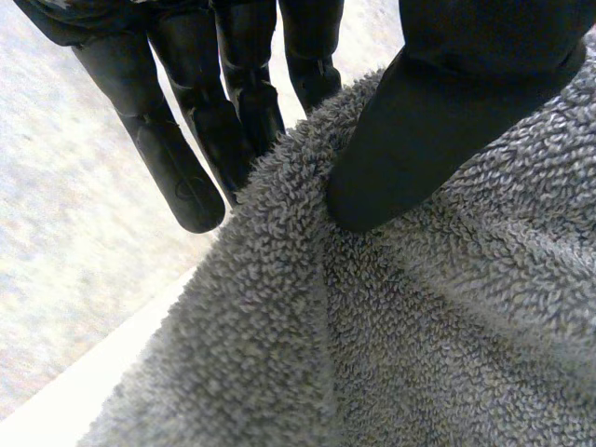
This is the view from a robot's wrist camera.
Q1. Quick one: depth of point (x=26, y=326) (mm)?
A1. 551 mm

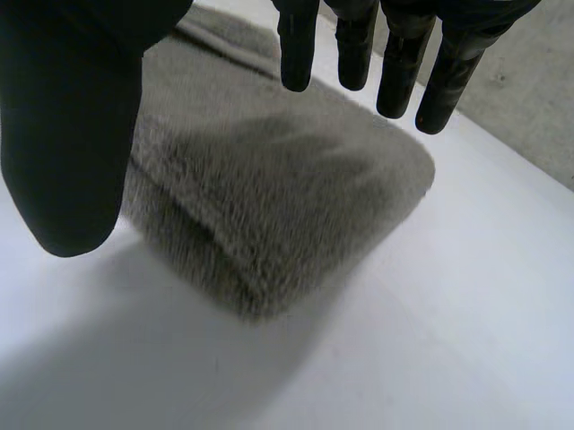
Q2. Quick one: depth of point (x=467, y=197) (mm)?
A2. 409 mm

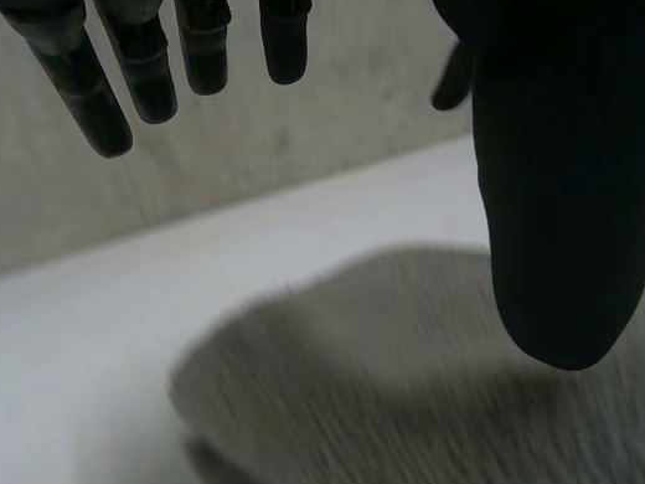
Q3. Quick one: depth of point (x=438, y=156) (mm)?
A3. 728 mm

